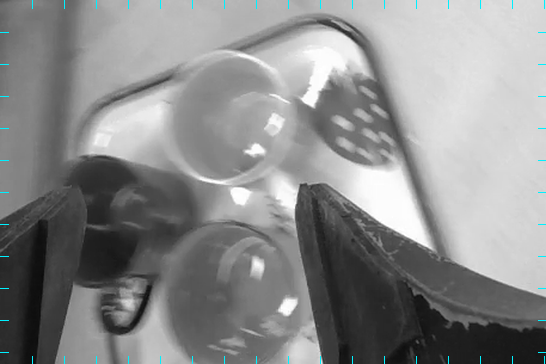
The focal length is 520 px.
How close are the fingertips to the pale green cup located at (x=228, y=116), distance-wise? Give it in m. 0.24 m
